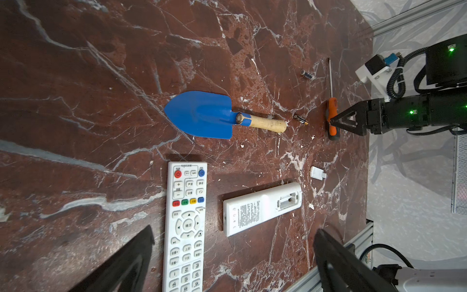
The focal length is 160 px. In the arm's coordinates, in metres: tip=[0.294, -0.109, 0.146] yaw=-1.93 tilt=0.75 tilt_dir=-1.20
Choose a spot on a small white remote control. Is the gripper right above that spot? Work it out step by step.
Small white remote control: at (187, 175)
Spot straight below the gripper: (171, 192)
Offset right in the picture: about 0.020 m
Offset up in the picture: about 0.016 m
Picture right, in the arm's axes = (cos(yaw), sin(yaw)) = (cos(-1.93), sin(-1.93)) = (-0.352, -0.936)
Picture up, in the arm's axes = (-sin(yaw), cos(yaw)) = (0.936, -0.352)
Move = offset right * picture right + offset up * picture up = 0.020 * (-0.352, -0.936) + 0.016 * (0.936, -0.352) = (0.008, -0.024) m
Goal = tip + move = (0.294, -0.109) + (0.008, -0.024) = (0.302, -0.133) m
Distance to move = sqrt(0.008^2 + (-0.024)^2) = 0.025 m
Lined up (within 0.02 m)? 0.025 >= 0.02, so no
